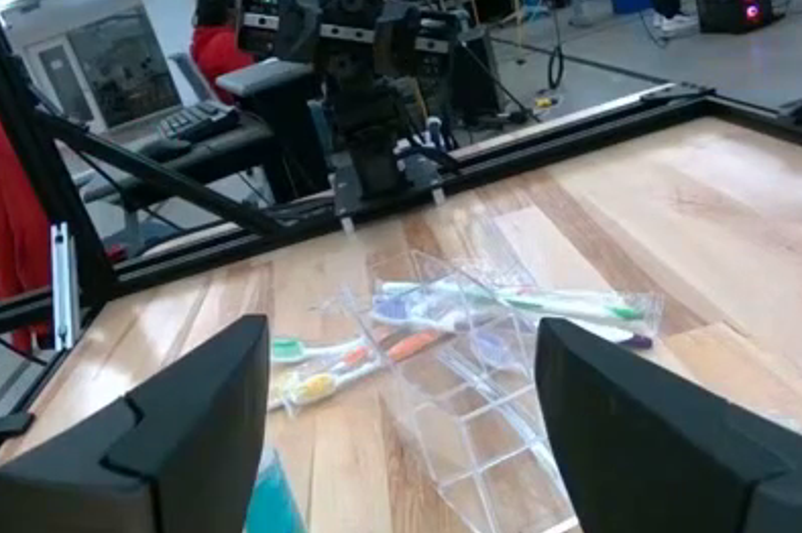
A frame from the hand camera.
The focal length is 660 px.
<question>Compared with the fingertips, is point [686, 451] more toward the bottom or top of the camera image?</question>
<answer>Point [686, 451] is nearer the bottom of the camera image than the fingertips.</answer>
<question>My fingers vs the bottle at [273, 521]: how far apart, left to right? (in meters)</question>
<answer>Maybe 0.040m left.</answer>
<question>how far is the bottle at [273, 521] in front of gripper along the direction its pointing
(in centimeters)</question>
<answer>About 13.0cm, forward only.</answer>
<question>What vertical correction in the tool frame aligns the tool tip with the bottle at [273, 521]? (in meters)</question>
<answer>Shift 0.165m down.</answer>
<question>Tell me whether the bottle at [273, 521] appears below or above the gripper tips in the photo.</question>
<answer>The bottle at [273, 521] appears below the gripper tips in the photo.</answer>
